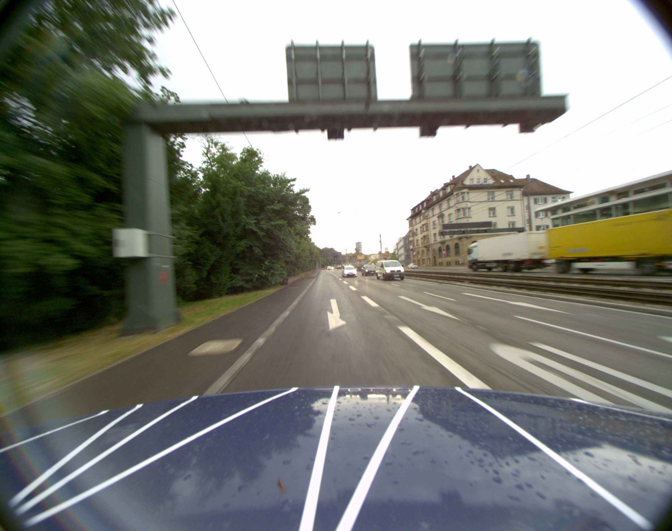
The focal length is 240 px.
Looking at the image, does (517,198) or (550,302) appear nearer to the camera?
(550,302)

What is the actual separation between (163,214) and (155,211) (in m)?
0.30

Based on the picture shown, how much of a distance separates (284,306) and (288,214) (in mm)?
10042

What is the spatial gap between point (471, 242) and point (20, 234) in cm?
5569

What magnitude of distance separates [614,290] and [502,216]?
45521mm

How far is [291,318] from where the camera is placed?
26.0 ft

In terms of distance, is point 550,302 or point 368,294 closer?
point 550,302

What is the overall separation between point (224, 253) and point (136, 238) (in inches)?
307

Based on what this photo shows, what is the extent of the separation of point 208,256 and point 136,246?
6.92 meters

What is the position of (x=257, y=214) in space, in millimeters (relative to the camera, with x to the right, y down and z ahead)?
(-5701, -3847, 16923)

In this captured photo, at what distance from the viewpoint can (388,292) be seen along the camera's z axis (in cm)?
1428

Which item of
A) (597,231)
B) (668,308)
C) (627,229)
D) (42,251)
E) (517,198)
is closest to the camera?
(42,251)

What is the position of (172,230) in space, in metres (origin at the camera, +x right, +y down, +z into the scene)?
(-5.35, -1.22, 7.67)

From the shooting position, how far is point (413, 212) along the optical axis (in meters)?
72.8

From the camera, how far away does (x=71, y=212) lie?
6557 mm

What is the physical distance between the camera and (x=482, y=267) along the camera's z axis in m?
29.6

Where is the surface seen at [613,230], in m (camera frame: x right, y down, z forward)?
(18.86, -2.57, 16.10)

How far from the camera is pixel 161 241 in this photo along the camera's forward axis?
614 cm

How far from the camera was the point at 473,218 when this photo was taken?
48.7 metres

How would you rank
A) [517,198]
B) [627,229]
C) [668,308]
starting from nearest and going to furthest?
[668,308] → [627,229] → [517,198]

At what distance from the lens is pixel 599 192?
984 inches

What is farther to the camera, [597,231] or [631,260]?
[597,231]

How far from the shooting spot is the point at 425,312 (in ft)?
26.8
